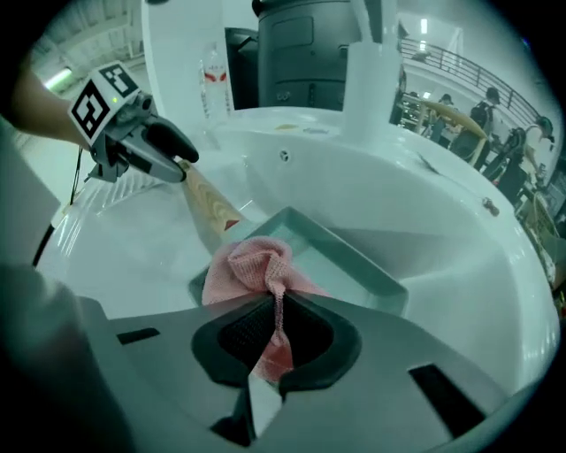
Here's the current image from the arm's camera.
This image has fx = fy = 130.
Of the pan seen at x=350, y=257 and the pink scrubber seen at x=249, y=265, the camera is closer to the pink scrubber.
The camera depth at pixel x=367, y=247 is 6.5 inches.
The camera depth at pixel x=386, y=257 is 5.8 inches.
The z-distance from the camera to pixel x=387, y=262 is 5.9 inches.
Out of pixel x=185, y=174 and pixel x=269, y=210, the one further from the camera is pixel x=269, y=210.
Along the camera's viewing axis, pixel x=384, y=249 is 5.8 inches out.
